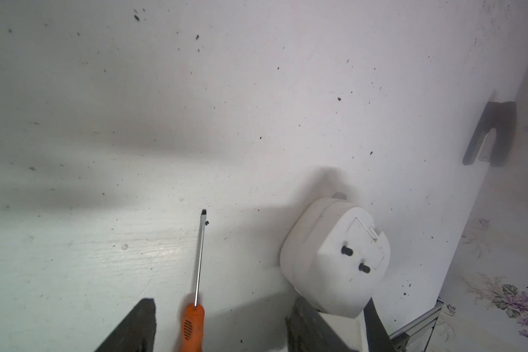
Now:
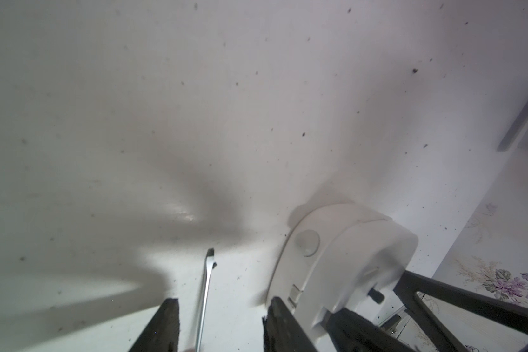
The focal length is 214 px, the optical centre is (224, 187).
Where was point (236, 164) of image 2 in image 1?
[217, 151]
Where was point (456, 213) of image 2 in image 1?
[439, 222]
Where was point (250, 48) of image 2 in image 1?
[220, 88]
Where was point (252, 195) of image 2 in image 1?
[229, 174]
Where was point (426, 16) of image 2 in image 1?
[336, 66]
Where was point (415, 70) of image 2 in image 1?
[339, 98]
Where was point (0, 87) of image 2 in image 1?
[108, 107]
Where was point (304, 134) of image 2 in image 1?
[260, 136]
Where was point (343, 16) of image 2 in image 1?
[273, 70]
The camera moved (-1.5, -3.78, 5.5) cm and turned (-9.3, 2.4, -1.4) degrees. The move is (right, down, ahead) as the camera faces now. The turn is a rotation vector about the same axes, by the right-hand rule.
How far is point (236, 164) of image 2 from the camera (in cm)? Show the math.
In image 1: (217, 151)
Lens distortion: small
Corrected for the turn = (217, 151) rotated by (9.3, -2.4, 1.4) degrees = (209, 114)
Parallax in y = 114 - 164 = -50 px
Pixels from centre = 114 - 187 = -73 px
Depth = (focal length * move down - pixels from centre * move ahead) / parallax = (214 * (-3.78) - (-73) * 5.5) / (-50) = (-808.92 - (-401.5)) / (-50) = -407.42 / (-50) = 8.1 cm
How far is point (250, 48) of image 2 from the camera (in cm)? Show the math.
In image 1: (220, 88)
Lens distortion: small, but non-square pixels can throw off triangulation
Depth by eye ~ 7.0 cm
